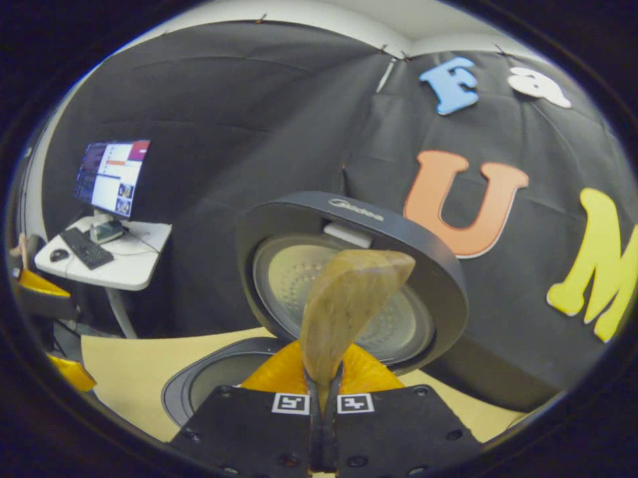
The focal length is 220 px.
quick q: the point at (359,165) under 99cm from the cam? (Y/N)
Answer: Y
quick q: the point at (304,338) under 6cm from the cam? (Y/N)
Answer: N
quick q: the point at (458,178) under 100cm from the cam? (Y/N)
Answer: Y
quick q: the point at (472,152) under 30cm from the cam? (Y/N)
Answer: N
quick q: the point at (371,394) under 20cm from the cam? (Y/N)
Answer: Y
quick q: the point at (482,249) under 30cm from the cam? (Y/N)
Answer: N
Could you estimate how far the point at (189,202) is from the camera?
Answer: 84.5cm
